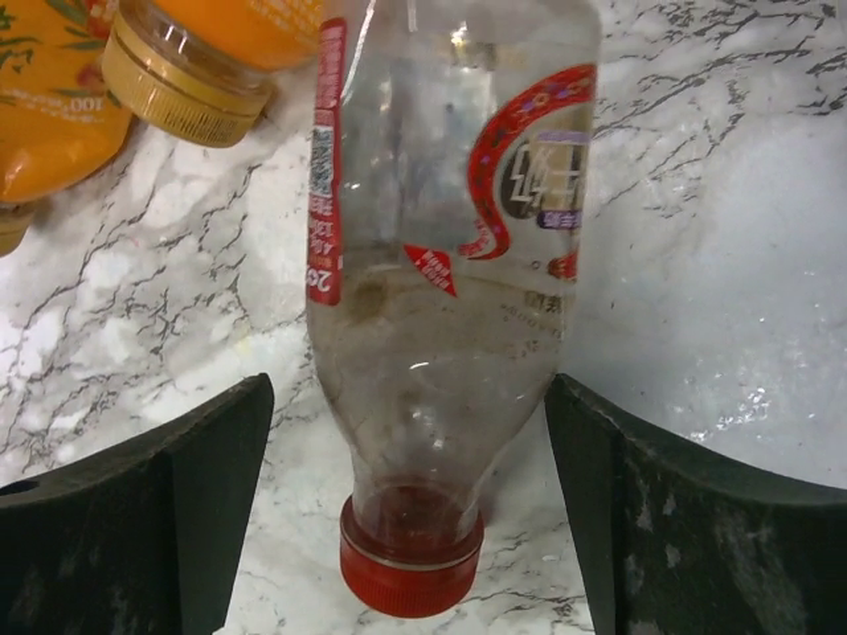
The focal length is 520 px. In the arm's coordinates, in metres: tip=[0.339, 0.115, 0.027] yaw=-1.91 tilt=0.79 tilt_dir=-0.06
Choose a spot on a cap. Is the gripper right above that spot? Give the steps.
Cap: at (209, 115)
Going straight down, the gripper lands at: (407, 389)
Error right in the picture ≈ -0.045 m
Error up in the picture ≈ 0.075 m
Picture right, in the arm's axes = (cos(yaw), sin(yaw)) = (cos(-1.91), sin(-1.91)) = (-0.333, -0.943)
Picture up, in the arm's axes = (-sin(yaw), cos(yaw)) = (0.943, -0.333)
Move = error right * picture right + error up * picture up = -0.045 * (-0.333, -0.943) + 0.075 * (0.943, -0.333) = (0.086, 0.017) m
New position = tip + move = (0.339, 0.115) + (0.086, 0.017) = (0.425, 0.132) m
Length of the move = sqrt(0.086^2 + 0.017^2) = 0.088 m
Lined up (within 0.02 m)? 0.088 >= 0.02, so no
